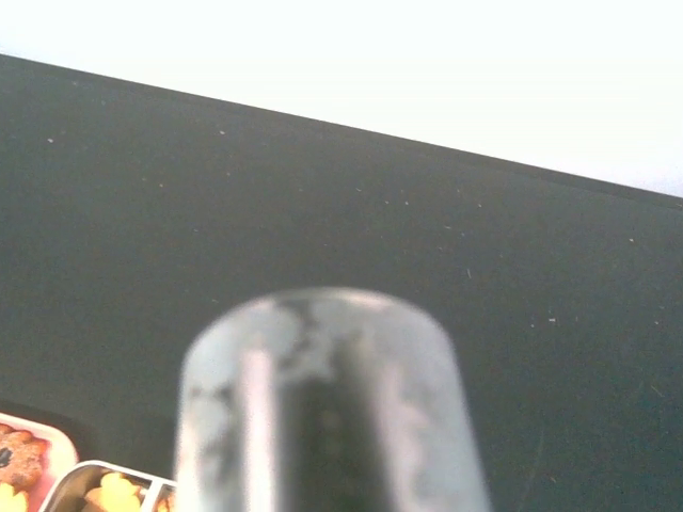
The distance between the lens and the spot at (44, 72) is 20.5 in.
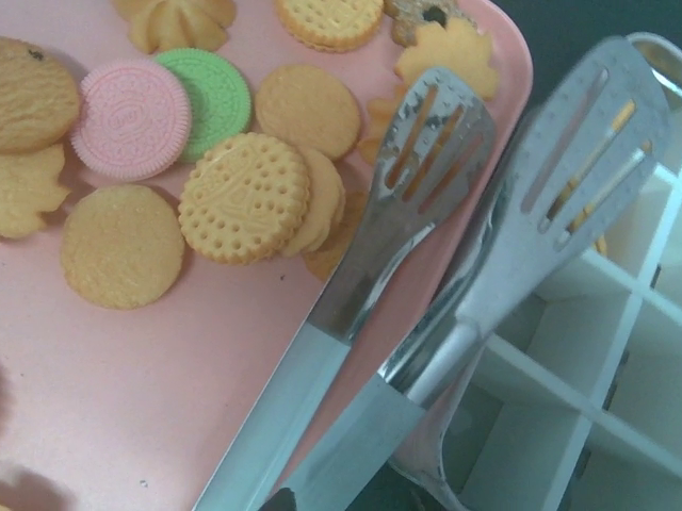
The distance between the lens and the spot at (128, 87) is 6.3 in.
